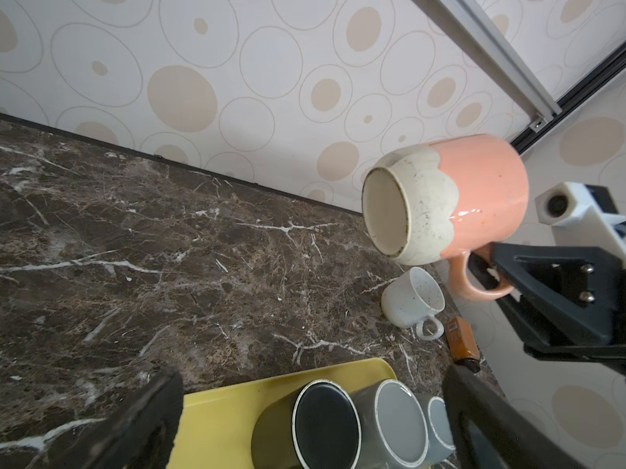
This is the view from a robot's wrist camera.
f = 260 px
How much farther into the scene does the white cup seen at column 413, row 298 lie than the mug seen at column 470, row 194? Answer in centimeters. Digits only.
30.8
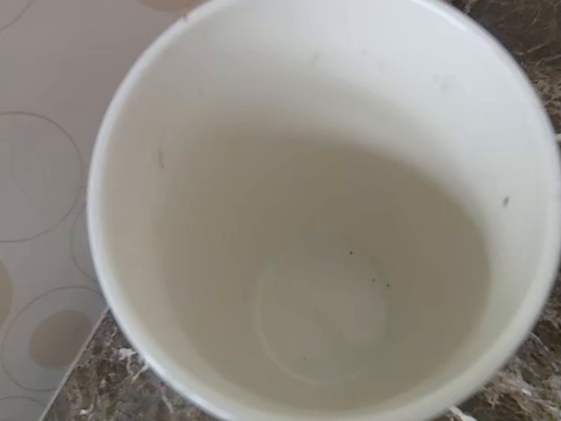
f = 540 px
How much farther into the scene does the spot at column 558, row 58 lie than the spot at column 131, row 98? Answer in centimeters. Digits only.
22.2
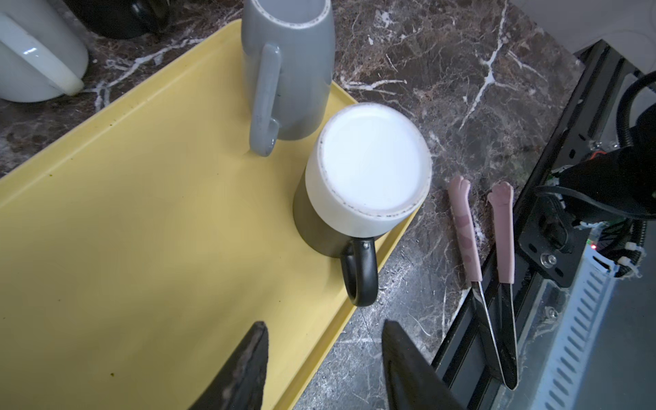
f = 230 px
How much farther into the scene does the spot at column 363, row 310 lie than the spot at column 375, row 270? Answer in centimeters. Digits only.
5.4
